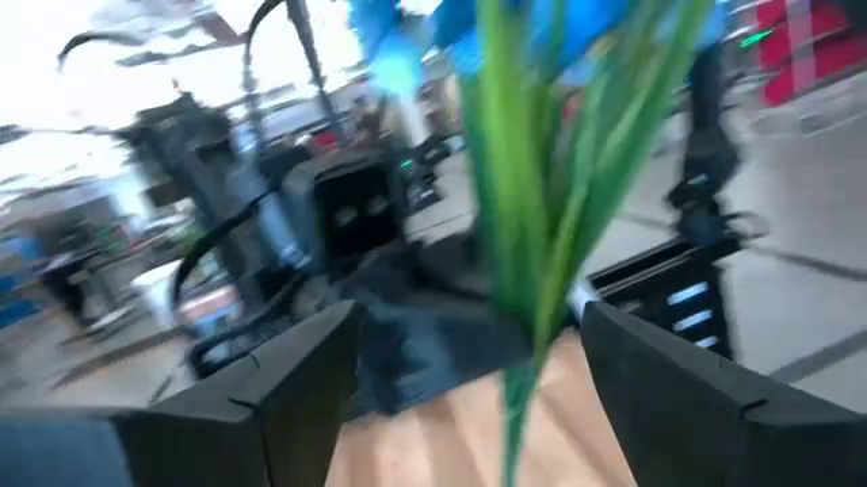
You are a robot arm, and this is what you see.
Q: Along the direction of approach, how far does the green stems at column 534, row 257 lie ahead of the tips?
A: approximately 2.5 centimetres
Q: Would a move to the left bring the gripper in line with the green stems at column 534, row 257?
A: no
